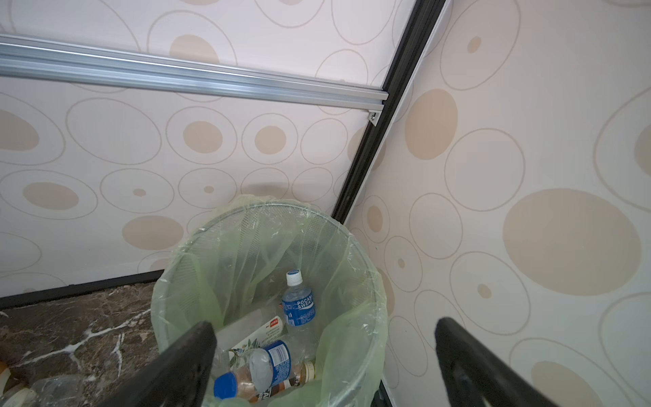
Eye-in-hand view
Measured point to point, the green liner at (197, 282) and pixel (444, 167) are 39.4 cm apart.
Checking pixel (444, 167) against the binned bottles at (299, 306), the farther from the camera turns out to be the binned bottles at (299, 306).
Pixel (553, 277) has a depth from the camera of 25.0 cm.
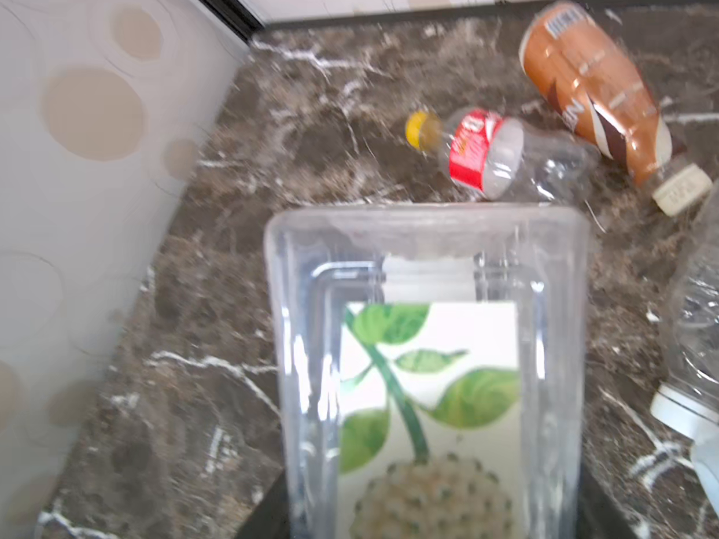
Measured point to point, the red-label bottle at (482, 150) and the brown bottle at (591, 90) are 8.3 cm apart.
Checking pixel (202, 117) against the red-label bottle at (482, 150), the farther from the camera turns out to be pixel (202, 117).
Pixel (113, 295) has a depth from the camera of 61.2 cm.
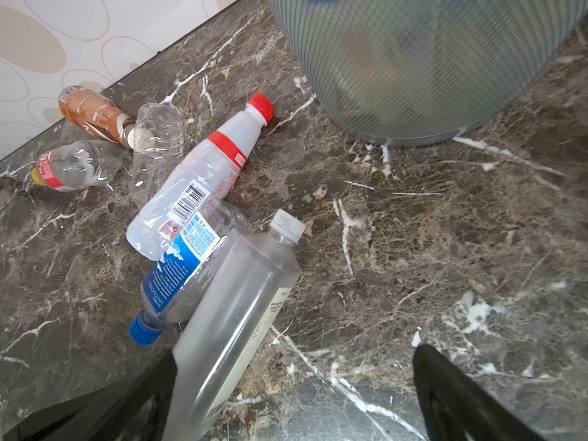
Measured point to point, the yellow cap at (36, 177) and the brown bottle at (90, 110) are 15.6 cm apart.
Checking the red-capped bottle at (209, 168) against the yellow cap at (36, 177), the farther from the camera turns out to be the yellow cap.
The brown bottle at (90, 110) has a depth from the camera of 35.0 cm.
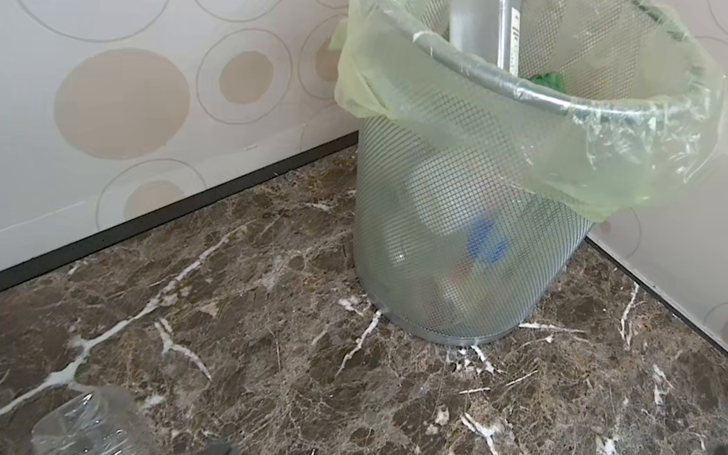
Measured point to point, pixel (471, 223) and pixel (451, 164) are 5.2 cm apart.
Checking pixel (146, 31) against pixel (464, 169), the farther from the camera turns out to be pixel (146, 31).
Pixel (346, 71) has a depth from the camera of 35.1 cm.
